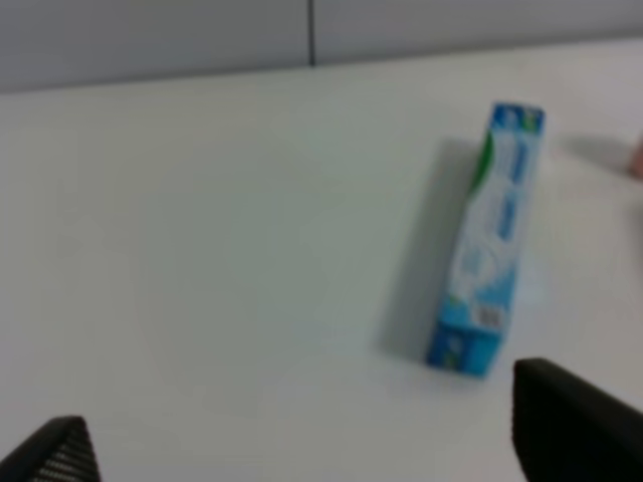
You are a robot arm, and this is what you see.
Q: Report the depth value at the surface at (167, 205). In cm, please. Leave out the unit.
A: 50.8
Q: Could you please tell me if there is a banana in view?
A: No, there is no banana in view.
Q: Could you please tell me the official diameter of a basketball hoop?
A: 18 inches (about 46 cm)
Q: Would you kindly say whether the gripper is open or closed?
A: It is open.
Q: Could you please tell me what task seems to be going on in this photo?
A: The robot seems to be reaching to pick up a blue and white box from a white surface.
